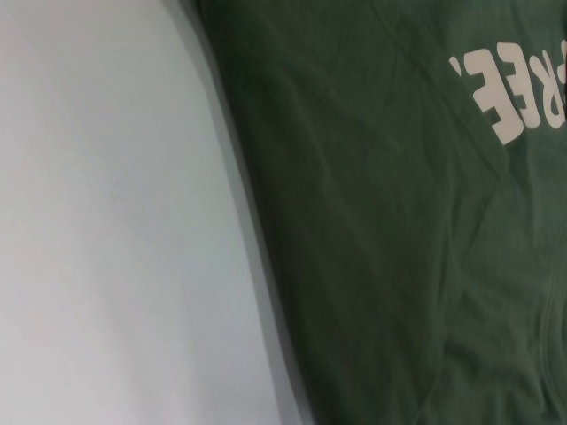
<question>Is the camera more than 13 cm away from the surface at (x=469, y=44)?</question>
<answer>Yes</answer>
<question>Estimate depth: the surface at (x=524, y=275). Report lengths in cm.</question>
<answer>30.2</answer>
<question>Depth-wise, which is further back, the surface at (x=548, y=71) or the surface at (x=176, y=223)?</question>
<answer>surface at (x=548, y=71)</answer>
<question>Could you figure out which of the surface at (x=369, y=98) and the surface at (x=35, y=81) is farther away?</question>
<answer>surface at (x=369, y=98)</answer>
